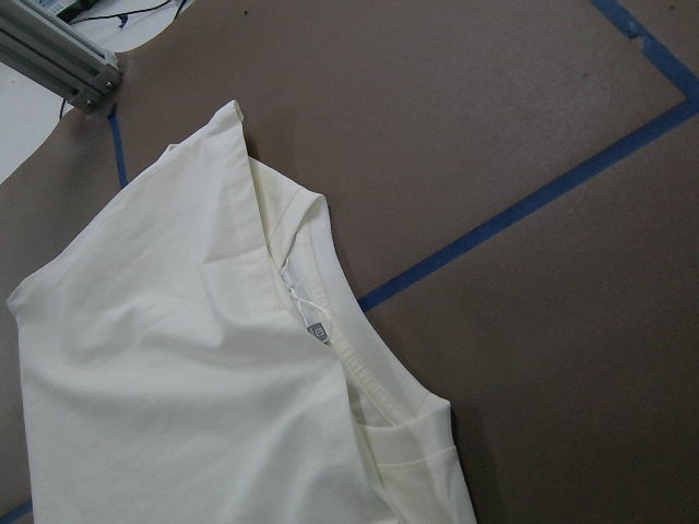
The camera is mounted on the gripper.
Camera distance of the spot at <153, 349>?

40.1 cm

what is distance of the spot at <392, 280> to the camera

31.4 cm

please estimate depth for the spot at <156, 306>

41.3 cm

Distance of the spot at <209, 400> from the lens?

34.8 cm

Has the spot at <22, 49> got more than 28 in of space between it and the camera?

nope

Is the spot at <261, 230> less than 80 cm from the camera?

yep

